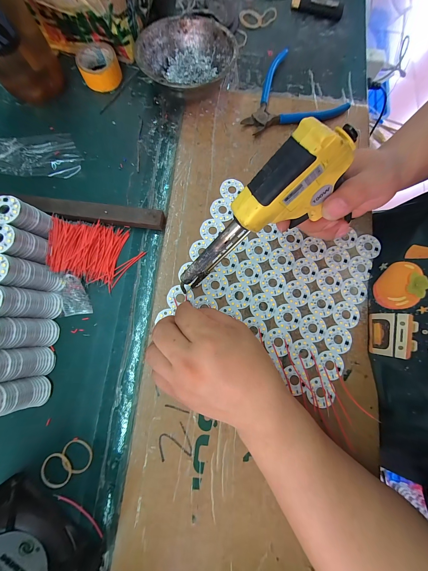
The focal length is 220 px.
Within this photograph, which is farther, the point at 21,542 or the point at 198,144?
the point at 198,144

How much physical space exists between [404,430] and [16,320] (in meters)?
0.404

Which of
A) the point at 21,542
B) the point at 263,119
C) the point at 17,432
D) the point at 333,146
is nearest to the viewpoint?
the point at 333,146

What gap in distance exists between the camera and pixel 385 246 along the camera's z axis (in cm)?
26.3

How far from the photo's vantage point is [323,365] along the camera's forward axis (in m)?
0.240

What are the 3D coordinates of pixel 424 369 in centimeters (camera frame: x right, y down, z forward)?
(18.0, 7.2, 18.4)

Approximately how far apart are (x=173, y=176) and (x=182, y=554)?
16.15 inches

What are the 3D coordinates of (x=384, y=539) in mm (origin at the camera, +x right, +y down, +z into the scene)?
(117, 174, 147)

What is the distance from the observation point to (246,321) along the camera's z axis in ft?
0.814

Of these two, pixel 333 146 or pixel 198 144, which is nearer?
pixel 333 146

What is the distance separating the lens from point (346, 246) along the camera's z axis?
0.267m

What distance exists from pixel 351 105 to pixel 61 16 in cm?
40.0

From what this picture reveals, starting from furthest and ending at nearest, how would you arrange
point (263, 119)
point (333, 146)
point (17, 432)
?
point (263, 119)
point (17, 432)
point (333, 146)

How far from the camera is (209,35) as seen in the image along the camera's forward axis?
0.970ft

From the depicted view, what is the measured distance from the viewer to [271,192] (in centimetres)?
15.5

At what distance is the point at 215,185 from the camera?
11.04 inches

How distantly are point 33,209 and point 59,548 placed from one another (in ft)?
1.085

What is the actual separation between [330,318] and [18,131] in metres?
0.476

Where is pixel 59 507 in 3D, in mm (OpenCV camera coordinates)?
(-155, 222, 215)

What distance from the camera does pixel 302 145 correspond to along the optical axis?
14.2 cm

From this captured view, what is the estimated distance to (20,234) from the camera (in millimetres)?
220

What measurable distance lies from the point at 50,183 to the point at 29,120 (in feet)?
0.350

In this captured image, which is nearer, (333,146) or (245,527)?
(333,146)
